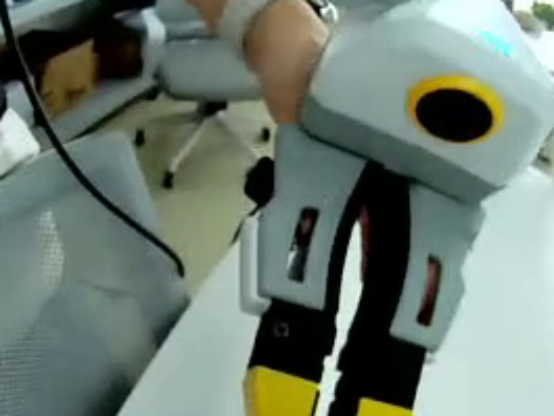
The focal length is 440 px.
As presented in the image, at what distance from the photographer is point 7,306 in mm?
239

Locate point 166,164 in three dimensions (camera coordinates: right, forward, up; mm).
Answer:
(-424, 1687, 182)

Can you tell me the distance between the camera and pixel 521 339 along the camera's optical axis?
0.40m

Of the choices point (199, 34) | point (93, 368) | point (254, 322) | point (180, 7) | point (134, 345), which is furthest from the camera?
point (199, 34)

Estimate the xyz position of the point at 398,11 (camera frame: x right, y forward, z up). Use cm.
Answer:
(3.1, 10.8, 5.4)

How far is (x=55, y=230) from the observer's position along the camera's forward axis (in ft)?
0.88

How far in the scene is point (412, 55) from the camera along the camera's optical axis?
0.11 m

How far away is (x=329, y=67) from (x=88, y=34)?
1.71m

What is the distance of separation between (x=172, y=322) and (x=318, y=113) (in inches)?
10.54

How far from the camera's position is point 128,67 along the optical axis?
73.28 inches

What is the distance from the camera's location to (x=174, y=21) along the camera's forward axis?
66.39 inches

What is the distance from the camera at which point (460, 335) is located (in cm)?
39.0

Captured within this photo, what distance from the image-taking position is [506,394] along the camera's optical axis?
0.35m

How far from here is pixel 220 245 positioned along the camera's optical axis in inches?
57.35

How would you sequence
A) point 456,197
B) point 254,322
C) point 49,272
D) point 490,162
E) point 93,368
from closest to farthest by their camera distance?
point 490,162 → point 456,197 → point 49,272 → point 93,368 → point 254,322

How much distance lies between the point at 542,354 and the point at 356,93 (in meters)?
0.41

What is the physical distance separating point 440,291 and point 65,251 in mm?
241

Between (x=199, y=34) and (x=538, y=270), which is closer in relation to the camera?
(x=538, y=270)

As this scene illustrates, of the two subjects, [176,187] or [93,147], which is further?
[176,187]

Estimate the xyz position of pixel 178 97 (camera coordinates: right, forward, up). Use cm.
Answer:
(-31.8, 141.6, 37.7)

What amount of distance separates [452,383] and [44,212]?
35.2cm

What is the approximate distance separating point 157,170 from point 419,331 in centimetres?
160.4

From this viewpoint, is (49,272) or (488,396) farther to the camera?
(488,396)
